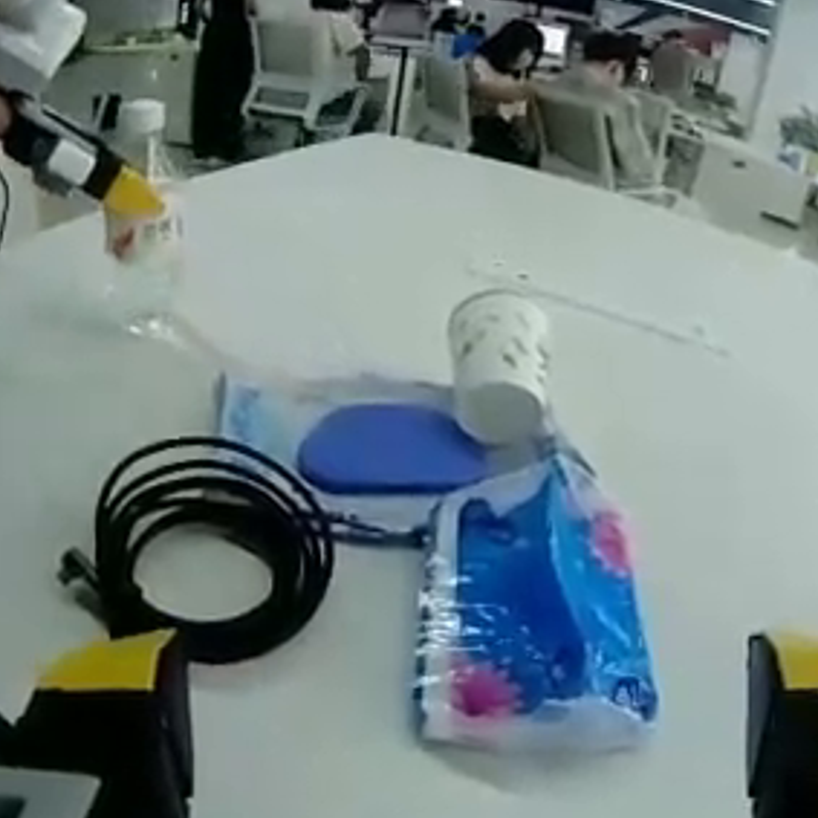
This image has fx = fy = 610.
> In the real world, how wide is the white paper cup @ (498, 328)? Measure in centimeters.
Around 5.6cm, I'd say.
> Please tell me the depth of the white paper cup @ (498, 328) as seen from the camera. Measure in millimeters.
That's 376mm.
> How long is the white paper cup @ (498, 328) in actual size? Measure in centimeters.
Maybe 9.6cm.
